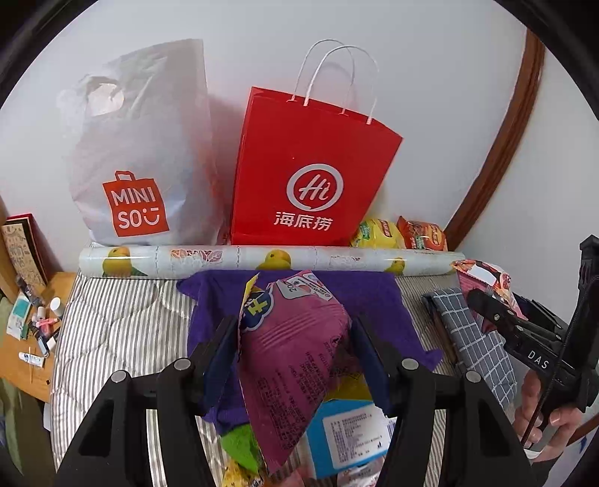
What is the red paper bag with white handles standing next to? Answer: A white plastic bag
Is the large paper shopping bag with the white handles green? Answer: No, it is red.
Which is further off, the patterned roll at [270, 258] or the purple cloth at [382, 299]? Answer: purple cloth
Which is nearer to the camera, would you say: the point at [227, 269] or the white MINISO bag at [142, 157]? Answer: white MINISO bag at [142, 157]
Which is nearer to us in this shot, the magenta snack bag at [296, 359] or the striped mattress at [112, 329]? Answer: magenta snack bag
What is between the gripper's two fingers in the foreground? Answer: A pink snack bag is between the gripper's fingers.
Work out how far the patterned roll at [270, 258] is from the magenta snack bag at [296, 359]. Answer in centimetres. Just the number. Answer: 25.7
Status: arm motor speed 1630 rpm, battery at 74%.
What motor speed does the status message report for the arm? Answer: The arm motor speed is 1630 rpm.
